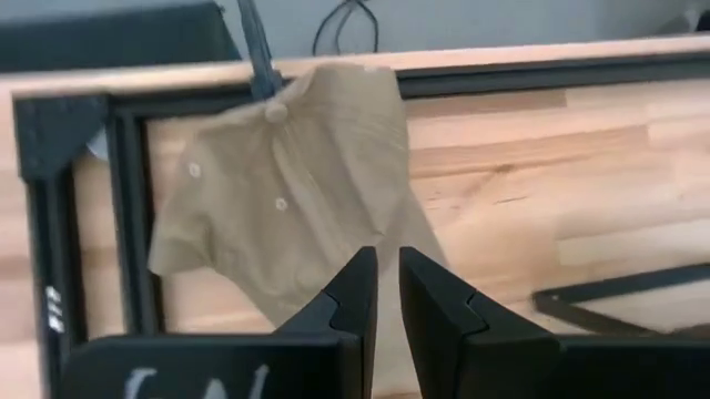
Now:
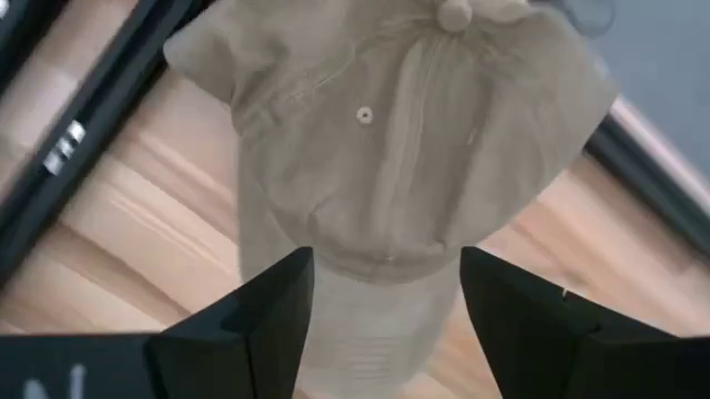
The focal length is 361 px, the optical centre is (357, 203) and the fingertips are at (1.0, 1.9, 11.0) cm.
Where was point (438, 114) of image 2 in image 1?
[316, 166]
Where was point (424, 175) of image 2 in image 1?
[338, 204]
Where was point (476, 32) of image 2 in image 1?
[298, 107]
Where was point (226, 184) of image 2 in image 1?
[248, 308]
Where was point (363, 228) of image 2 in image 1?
[328, 263]
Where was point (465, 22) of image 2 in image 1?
[285, 112]
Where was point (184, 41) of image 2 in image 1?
[156, 255]
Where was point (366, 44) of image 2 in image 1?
[249, 167]
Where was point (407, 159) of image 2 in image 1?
[320, 204]
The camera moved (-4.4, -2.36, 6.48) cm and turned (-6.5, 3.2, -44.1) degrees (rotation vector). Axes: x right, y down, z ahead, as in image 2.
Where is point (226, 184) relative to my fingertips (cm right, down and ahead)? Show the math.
Match in image 1: (248, 308)
Lens distortion: small
Corrected for the turn = (248, 308) rotated by (6.5, -3.2, 44.1) degrees = (201, 158)
Shift in y = 158 - 184 = -26 px
Pixels from centre = 158 - 203 = -45 px
Depth = (focal length · move down - pixels from centre · move ahead) / shift = (361 · (-2.36) - (-45) · 6.48) / (-26) = (-851.96 - (-291.6)) / (-26) = -560.36 / (-26) = 21.6 cm
Right of the camera = (x - centre x) · depth / focal length = (226 - 357) · 21.6 / 361 = -7.8 cm
Down from the camera = (y - centre y) · depth / focal length = (184 - 203) · 21.6 / 361 = -1.1 cm
From the fingertips = (right, down, depth) - fingertips = (-7.8, -1.1, 21.6) - (1.0, 1.9, 11.0) = (-8.8, -3.0, 10.6) cm
Between the fingers? no
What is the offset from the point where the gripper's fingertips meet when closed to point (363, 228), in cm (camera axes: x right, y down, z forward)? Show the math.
Match in image 1: (328, 263)
Lens distortion: small
Corrected for the turn = (328, 263) rotated by (6.5, -3.2, 44.1) degrees = (291, 181)
Shift in x = 291 - 363 = -72 px
Pixels from centre = 291 - 357 = -66 px
Depth = (focal length · move right - pixels from centre · move ahead) / shift = (361 · (-4.4) - (-66) · 6.48) / (-72) = (-1588.4 - (-427.68)) / (-72) = -1160.72 / (-72) = 16.1 cm
Right of the camera = (x - centre x) · depth / focal length = (363 - 357) · 16.1 / 361 = 0.3 cm
Down from the camera = (y - centre y) · depth / focal length = (228 - 203) · 16.1 / 361 = 1.1 cm
From the fingertips = (right, down, depth) - fingertips = (0.3, 1.1, 16.1) - (1.0, 1.9, 11.0) = (-0.7, -0.8, 5.1) cm
Between the fingers? no
